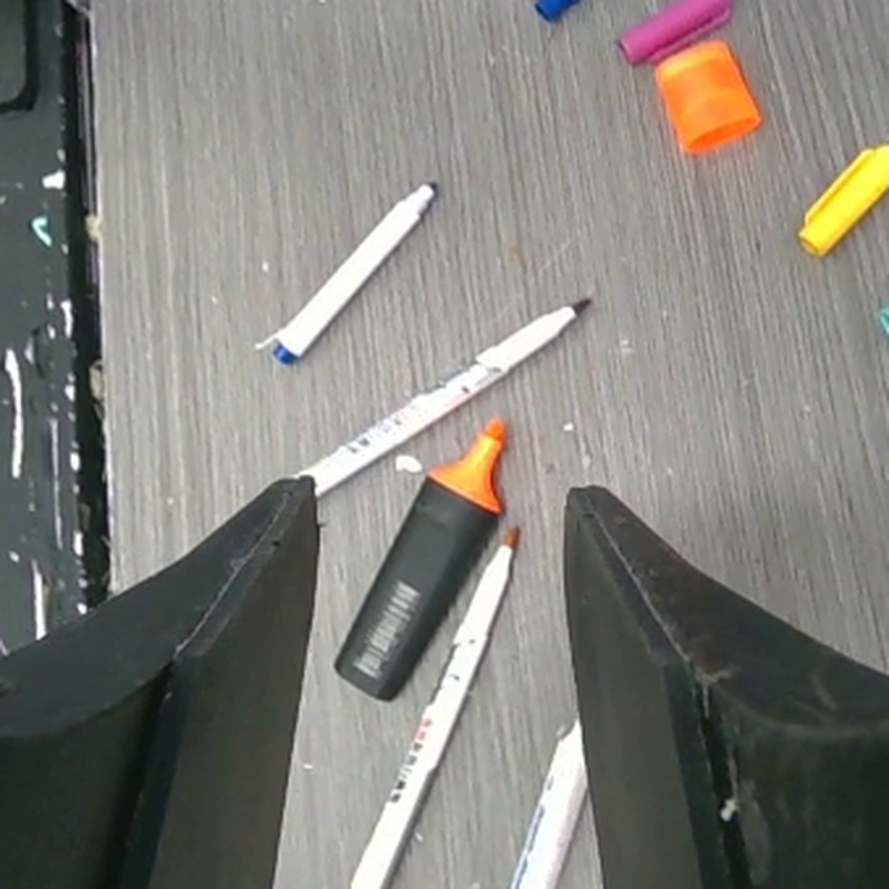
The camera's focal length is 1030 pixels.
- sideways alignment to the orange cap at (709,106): right by 9 cm
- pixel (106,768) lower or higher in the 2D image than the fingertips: lower
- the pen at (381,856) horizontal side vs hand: left
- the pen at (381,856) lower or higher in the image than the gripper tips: lower
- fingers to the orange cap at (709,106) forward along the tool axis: 21 cm
